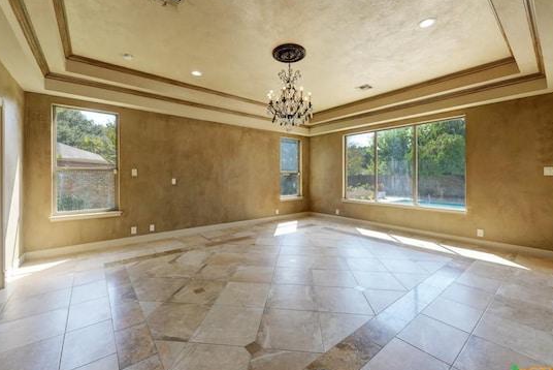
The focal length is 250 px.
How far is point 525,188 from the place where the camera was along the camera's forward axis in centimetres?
421

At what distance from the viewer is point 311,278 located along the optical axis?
3.26 metres

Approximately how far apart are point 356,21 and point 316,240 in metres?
3.72

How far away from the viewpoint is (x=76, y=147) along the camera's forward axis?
4210 mm

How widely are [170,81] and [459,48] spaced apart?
14.8ft

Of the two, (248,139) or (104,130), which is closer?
(104,130)

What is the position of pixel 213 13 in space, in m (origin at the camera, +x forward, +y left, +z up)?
(2.60, 0.68, 1.82)

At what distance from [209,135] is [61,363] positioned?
4.61 metres

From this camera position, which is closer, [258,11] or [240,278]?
[258,11]

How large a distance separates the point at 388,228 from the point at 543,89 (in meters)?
3.58

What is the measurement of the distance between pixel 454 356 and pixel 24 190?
5.63 meters

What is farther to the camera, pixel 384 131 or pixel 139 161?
pixel 384 131

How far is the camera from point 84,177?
4300mm

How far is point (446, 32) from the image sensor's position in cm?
297

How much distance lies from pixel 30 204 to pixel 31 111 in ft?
4.77

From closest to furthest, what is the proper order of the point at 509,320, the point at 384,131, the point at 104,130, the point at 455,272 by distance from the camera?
the point at 509,320 < the point at 455,272 < the point at 104,130 < the point at 384,131

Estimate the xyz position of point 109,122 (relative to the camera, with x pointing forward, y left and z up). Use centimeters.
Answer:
(448, 306, 115)

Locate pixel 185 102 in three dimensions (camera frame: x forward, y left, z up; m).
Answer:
(5.15, 1.92, 1.72)

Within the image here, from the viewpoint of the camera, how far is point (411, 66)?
393cm

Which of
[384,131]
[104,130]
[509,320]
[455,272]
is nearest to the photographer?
[509,320]

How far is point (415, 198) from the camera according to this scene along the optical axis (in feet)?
18.5

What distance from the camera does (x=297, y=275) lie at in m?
3.36

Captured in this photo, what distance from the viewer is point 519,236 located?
14.1 feet
